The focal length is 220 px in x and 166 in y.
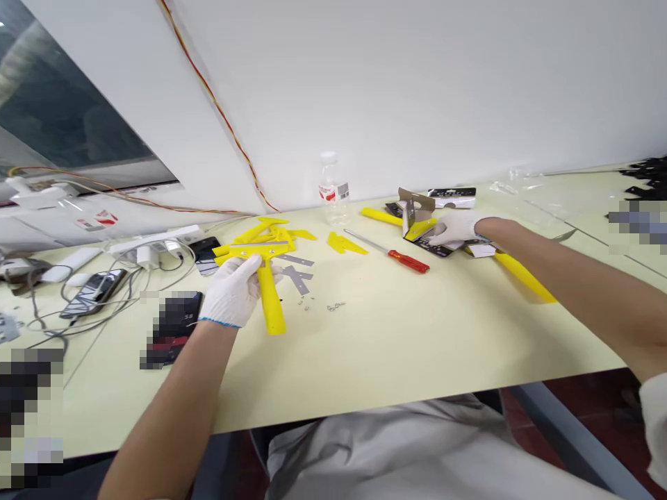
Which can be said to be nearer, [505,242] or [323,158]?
[505,242]

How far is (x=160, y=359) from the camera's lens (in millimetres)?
340

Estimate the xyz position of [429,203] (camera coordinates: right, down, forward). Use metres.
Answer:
(0.249, -0.160, 0.586)

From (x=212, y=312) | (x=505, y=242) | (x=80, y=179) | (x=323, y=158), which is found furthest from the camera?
(x=80, y=179)

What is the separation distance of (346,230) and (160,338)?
48.3 cm

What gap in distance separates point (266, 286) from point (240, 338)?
131mm

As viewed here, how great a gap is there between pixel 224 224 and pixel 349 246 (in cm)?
37.7

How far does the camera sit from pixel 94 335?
0.396 m

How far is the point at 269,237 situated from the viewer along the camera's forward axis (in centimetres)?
54.9

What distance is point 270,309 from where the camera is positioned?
330 millimetres

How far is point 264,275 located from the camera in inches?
13.79

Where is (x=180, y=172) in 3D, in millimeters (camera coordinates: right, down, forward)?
(-372, -250, 528)

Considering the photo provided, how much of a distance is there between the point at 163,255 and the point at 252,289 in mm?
359

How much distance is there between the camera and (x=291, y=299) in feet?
1.390

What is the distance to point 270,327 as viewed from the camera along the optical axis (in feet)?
1.065

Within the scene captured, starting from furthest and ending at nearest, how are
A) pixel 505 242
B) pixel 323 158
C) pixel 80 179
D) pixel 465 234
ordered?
pixel 80 179 → pixel 323 158 → pixel 465 234 → pixel 505 242

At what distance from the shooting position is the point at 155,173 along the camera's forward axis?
61.5 centimetres

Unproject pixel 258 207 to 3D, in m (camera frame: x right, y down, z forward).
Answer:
(-0.225, -0.167, 0.654)

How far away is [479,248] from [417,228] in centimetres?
13.8

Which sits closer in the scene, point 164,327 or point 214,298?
point 214,298

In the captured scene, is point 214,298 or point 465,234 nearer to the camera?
point 214,298

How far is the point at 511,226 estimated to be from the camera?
0.347 m

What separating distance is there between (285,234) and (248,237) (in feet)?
0.300
